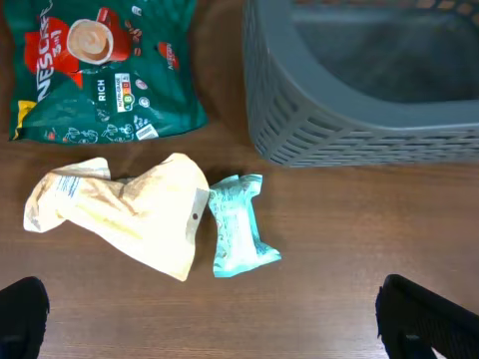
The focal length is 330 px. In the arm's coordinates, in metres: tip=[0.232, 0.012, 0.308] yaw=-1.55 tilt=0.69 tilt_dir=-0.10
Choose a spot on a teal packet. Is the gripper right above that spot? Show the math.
Teal packet: pixel (243, 253)
Spot straight below the gripper: (197, 264)
Offset right in the image ≈ 0.052 m
Offset up in the image ≈ 0.013 m
Image right, in the arm's axes = (cos(yaw), sin(yaw)) = (cos(-1.55), sin(-1.55)) = (0.021, -1.000)
Image up, in the arm's axes = (-sin(yaw), cos(yaw)) = (1.000, 0.021)
Move = offset right × image right + offset up × image up = 0.052 × (0.021, -1.000) + 0.013 × (1.000, 0.021) = (0.014, -0.052) m
Goal = tip + move = (0.232, 0.012) + (0.014, -0.052) = (0.246, -0.040) m
Length of the move = √(0.014² + (-0.052)²) = 0.054 m
Lined up (within 0.02 m)? 0.054 ≥ 0.02, so no
